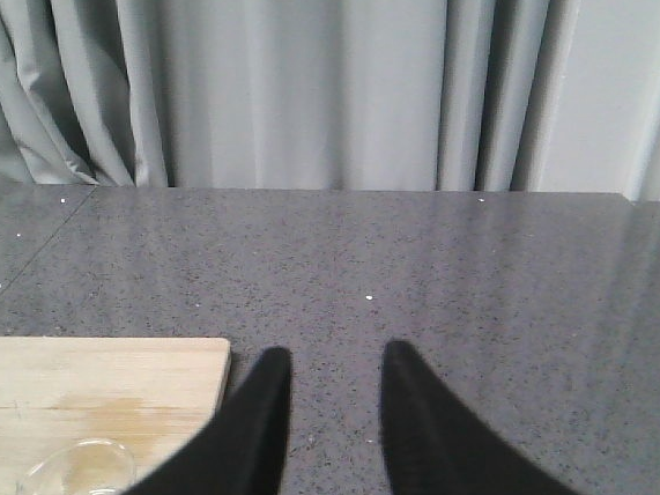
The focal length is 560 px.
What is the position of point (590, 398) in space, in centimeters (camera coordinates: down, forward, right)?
(10.8, 40.8, 18.6)

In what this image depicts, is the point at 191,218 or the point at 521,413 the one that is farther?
the point at 191,218

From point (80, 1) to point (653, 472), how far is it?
662 mm

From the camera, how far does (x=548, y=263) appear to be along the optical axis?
1.883ft

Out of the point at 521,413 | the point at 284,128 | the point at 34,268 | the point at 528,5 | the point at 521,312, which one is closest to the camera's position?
the point at 521,413

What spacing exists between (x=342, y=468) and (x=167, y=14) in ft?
1.763

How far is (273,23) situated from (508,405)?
0.466 m

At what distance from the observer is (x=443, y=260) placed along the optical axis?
0.576 m

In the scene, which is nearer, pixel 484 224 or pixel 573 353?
pixel 573 353

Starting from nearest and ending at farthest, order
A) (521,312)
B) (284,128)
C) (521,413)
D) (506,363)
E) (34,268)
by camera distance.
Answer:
1. (521,413)
2. (506,363)
3. (521,312)
4. (34,268)
5. (284,128)

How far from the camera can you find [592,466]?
357 millimetres

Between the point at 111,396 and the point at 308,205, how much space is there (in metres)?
0.359

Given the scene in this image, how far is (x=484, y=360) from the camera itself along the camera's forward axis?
0.442 meters

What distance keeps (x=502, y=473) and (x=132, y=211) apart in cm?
64.5

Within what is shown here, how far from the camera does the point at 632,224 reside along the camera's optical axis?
25.72 inches

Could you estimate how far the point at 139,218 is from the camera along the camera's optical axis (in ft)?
2.124

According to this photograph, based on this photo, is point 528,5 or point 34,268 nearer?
point 34,268

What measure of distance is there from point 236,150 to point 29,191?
0.834 feet

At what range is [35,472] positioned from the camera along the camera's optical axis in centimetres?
31.8

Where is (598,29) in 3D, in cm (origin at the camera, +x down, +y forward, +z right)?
(-24.5, 62.9, 30.2)

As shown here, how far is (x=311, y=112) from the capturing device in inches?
26.95

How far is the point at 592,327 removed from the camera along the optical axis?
481 millimetres

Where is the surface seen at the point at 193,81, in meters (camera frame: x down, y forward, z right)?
(-0.202, 0.688, -0.165)
